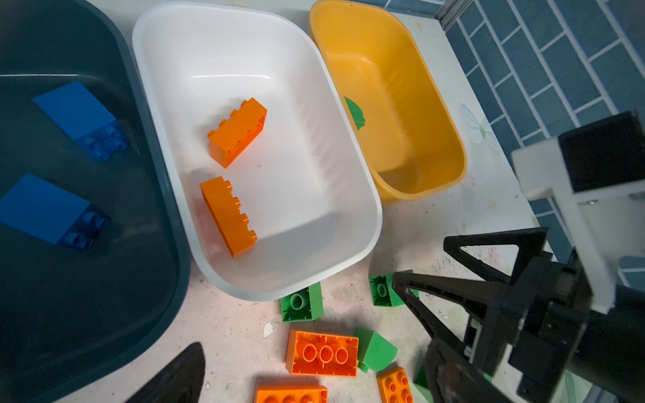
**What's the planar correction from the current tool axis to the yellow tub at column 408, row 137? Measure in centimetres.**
14.3 cm to the right; 3.8 cm up

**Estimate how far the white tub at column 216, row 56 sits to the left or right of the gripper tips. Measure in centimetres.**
9.8 cm to the left

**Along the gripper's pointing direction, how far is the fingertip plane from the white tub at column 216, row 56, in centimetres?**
22.1 cm

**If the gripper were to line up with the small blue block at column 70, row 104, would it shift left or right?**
left

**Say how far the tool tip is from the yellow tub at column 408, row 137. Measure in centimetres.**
31.8 cm

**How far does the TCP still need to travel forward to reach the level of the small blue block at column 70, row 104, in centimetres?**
12.9 cm

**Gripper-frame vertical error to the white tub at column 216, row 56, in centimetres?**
12.3 cm up

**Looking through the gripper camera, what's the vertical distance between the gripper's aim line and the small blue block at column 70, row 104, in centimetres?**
8.4 cm up

